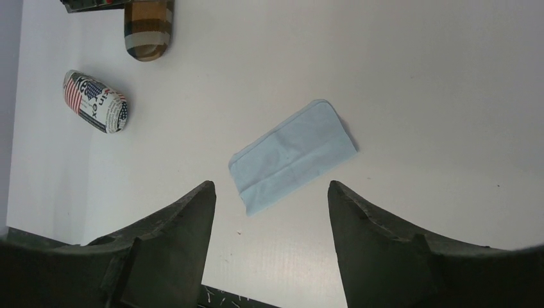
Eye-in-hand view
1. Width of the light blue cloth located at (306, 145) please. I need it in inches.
2.6
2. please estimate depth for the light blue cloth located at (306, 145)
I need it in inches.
10.9
